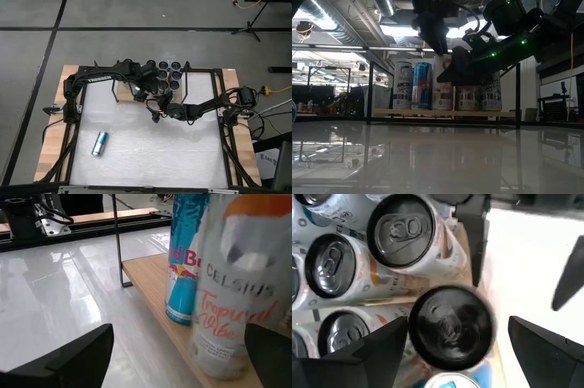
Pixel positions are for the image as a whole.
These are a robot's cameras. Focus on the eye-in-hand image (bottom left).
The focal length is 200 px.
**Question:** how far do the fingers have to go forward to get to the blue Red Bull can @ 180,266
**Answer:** 6.9 cm

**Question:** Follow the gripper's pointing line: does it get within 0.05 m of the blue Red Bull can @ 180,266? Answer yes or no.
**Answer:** yes

